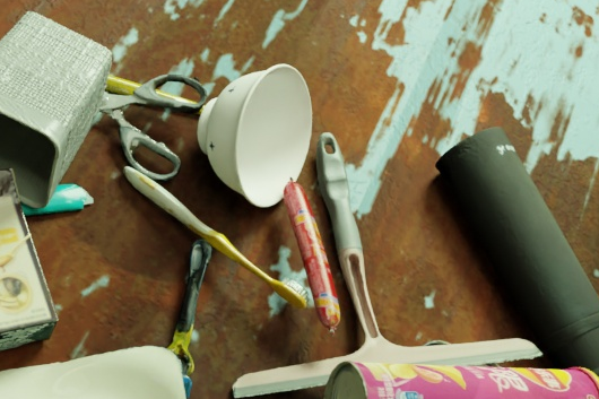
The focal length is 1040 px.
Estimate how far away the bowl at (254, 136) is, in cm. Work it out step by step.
Opposite edges: (259, 70), (259, 208)
Real size ~ 11.7 cm
Size in the image = 208 - 70 = 138 px
Distance from the camera = focal length * real size / size in the image = 1040 * 11.7 / 138 = 88.2 cm
